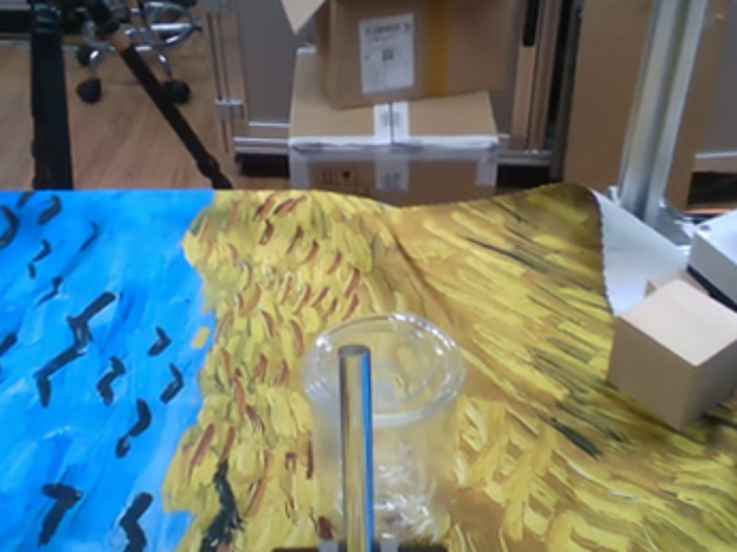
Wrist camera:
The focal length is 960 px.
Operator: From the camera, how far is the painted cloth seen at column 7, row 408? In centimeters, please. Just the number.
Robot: 62.1
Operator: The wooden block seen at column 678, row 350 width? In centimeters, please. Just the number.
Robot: 8.8
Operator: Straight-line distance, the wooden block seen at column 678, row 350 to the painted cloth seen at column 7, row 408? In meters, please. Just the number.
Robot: 0.422
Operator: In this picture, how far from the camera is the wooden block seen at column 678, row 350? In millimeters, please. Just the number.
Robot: 576
